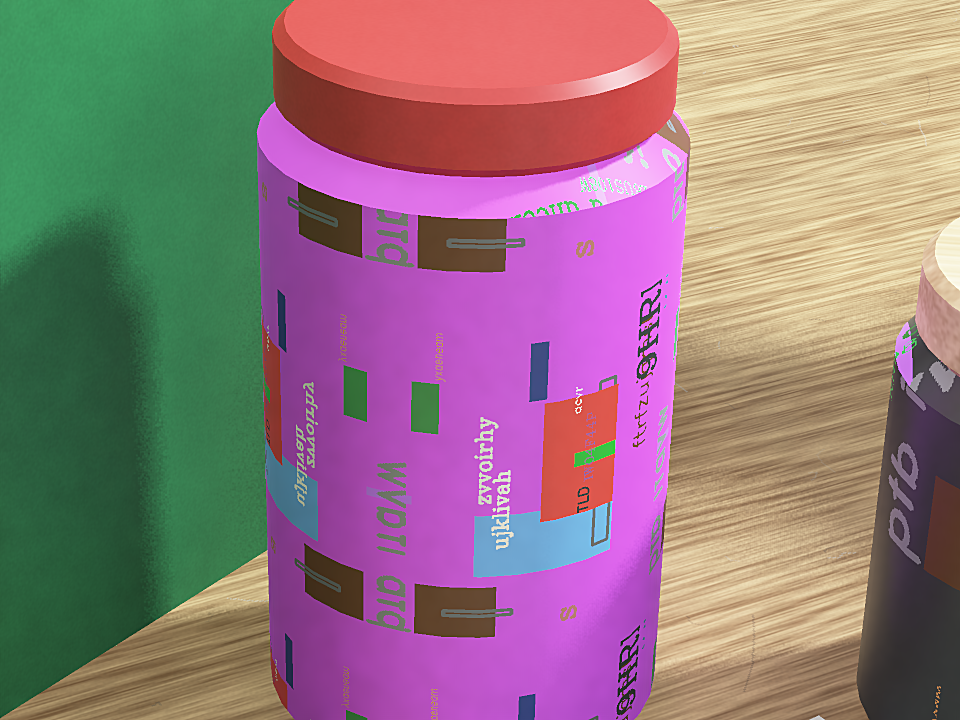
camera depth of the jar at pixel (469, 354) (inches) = 14.7
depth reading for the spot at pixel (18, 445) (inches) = 16.4
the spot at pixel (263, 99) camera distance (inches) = 17.5
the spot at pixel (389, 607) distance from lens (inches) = 15.7
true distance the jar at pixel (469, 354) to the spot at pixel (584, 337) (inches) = 0.8
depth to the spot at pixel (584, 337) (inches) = 14.8
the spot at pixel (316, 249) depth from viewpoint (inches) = 14.8
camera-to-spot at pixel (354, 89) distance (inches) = 14.2
